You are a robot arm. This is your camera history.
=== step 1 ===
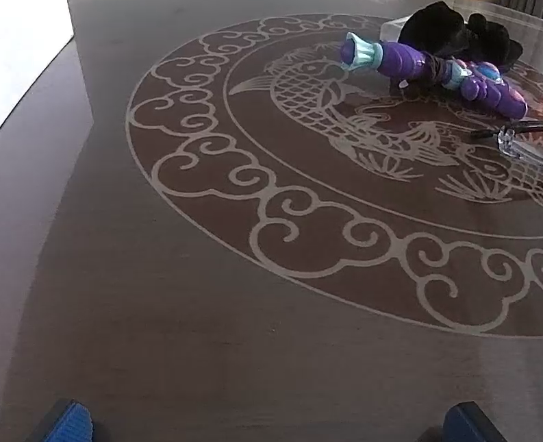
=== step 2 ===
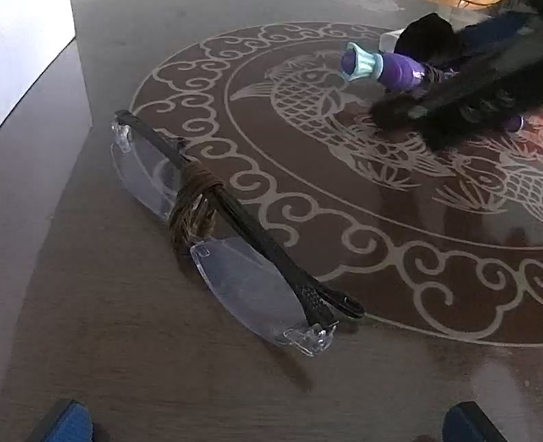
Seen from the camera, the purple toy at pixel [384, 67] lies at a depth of 9.1 in.
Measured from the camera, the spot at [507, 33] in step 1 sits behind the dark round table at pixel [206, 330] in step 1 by 5.0 in.
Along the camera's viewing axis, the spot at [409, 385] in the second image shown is 4.8 in out.
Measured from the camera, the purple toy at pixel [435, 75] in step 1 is 9.2 in away.
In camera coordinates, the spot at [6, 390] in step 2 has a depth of 4.3 in.
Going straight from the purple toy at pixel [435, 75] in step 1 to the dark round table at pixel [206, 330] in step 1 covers 7.9 in.
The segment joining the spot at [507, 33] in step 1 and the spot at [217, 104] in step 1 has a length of 8.6 in.
